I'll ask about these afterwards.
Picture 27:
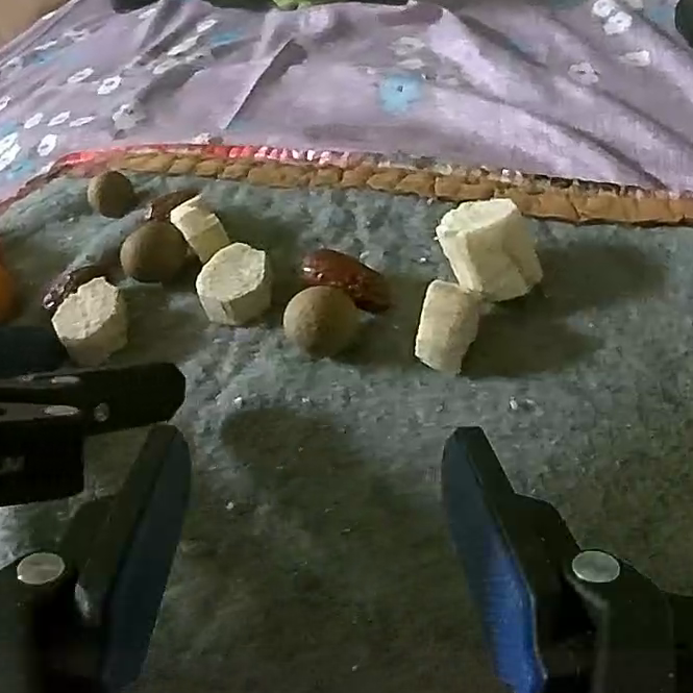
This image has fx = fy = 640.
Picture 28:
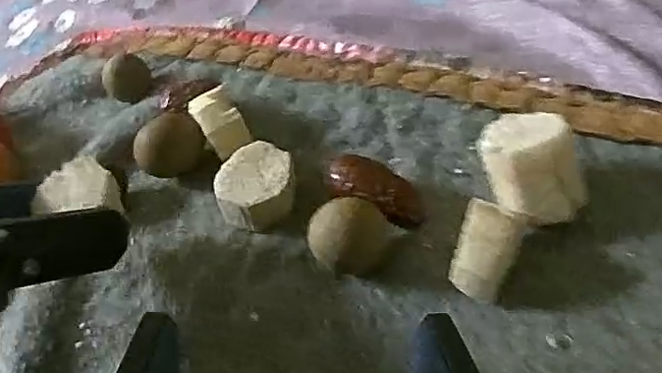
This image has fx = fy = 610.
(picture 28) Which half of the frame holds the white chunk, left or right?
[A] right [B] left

A

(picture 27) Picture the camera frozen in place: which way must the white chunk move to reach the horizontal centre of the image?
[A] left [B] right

A

